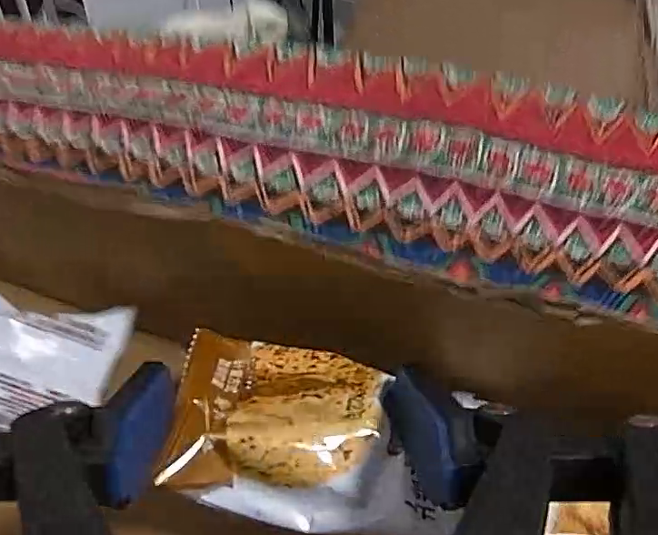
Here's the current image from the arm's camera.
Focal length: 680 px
**Which is farther from the spot the photo was taken from, the snack packet at (284, 427) or the cardboard box at (374, 290)?**
the cardboard box

**Given the spot at pixel (335, 177) and the spot at pixel (113, 460), return the one closer to the camera.**
the spot at pixel (113, 460)

**Estimate how far the snack packet at (284, 427) lies from the cardboard box at (374, 290) in the physical scene. Give it in metres.**
0.050 metres

**what is distance of the spot at pixel (638, 320) to the camera
Give it in metres.**
0.151 metres

**Tell me the distance from the viewpoint to the spot at pixel (184, 302). Give it in metres.**
0.209 metres

**what is distance of the spot at pixel (324, 524) to the camera
Give it in metres.**
0.128 metres

